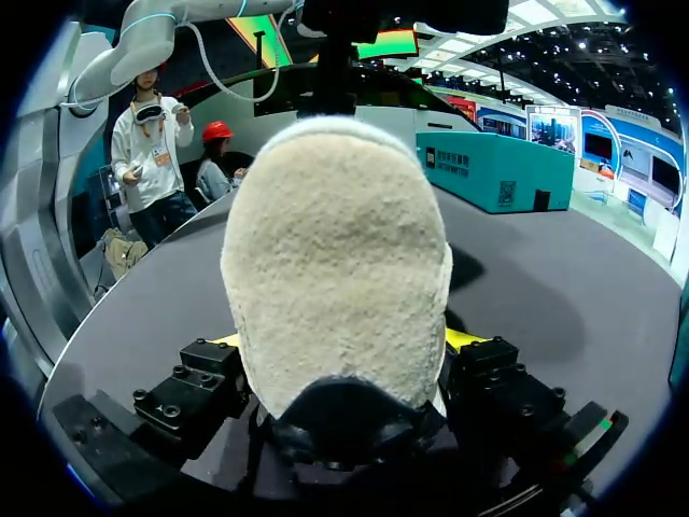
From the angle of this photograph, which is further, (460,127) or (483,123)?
(483,123)

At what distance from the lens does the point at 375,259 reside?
0.06 meters

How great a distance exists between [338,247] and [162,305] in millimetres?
235

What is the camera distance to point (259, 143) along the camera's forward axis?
85.72 inches

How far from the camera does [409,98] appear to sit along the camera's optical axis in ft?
7.29

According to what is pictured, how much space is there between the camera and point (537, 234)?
0.26 m

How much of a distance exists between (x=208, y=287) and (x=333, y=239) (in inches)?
8.36

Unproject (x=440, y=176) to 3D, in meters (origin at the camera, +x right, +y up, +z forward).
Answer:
(0.220, 0.174, 0.504)

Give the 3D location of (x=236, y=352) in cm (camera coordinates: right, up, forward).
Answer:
(-4.5, -4.1, 7.6)

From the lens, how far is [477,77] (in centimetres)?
399.7

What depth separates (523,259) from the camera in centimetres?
20.7

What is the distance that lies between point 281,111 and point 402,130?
1.38 metres

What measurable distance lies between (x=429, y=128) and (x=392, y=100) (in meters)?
0.55

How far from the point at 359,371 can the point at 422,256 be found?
3.5 centimetres

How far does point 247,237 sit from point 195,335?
5.80 inches

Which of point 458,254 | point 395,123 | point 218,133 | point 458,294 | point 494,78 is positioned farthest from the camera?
point 494,78

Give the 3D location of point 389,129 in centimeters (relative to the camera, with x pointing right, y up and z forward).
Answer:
(44.5, 133.7, 231.8)

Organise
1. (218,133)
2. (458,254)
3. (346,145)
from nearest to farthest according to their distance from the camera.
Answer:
(346,145) → (458,254) → (218,133)

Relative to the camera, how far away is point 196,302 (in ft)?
0.60

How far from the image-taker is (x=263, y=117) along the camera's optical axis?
2.07 m

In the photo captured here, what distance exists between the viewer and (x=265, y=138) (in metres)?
2.16

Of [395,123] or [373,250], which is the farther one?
[395,123]

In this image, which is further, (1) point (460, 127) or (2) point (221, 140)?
(1) point (460, 127)
